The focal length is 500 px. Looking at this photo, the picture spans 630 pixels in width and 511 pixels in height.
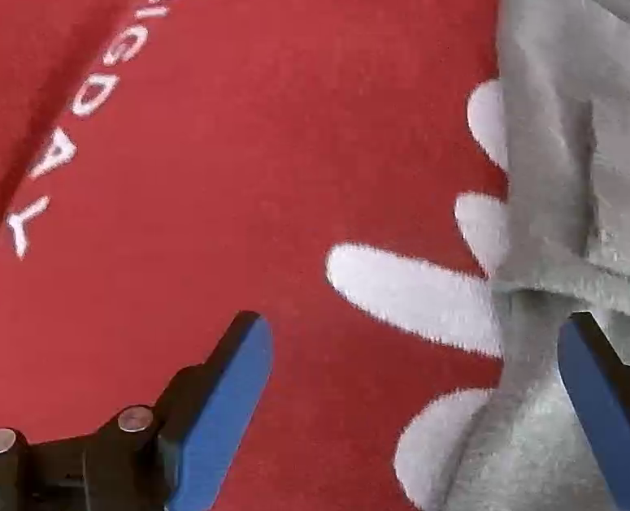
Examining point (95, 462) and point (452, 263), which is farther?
point (452, 263)

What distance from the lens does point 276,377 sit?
18.1 centimetres

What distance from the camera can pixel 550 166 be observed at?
0.174m

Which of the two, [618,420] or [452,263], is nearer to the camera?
[618,420]

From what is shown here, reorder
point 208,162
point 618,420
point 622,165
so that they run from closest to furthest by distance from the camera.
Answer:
point 618,420 → point 622,165 → point 208,162

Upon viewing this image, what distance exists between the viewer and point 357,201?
19.6 centimetres

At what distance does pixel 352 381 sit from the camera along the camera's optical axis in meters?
0.176

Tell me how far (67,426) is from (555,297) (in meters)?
0.205

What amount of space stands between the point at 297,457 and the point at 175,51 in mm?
202

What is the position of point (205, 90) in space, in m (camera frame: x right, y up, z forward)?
(-0.055, 0.077, 0.228)

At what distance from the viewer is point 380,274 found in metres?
0.185

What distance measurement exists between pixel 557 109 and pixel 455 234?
0.227 feet

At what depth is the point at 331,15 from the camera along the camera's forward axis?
231mm

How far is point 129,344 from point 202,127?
0.330 feet

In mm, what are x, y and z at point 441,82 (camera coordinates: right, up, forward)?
(55, 77, 208)

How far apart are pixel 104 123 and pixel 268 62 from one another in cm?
9.1

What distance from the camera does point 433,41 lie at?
0.217 m

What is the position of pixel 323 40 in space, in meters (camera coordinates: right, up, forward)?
(0.002, 0.103, 0.226)

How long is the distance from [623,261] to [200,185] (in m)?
0.170

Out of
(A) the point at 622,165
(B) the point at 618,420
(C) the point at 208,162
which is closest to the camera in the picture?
(B) the point at 618,420

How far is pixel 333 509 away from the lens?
0.165m

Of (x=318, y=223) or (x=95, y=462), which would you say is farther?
(x=318, y=223)

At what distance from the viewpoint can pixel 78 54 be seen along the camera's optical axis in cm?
26.4
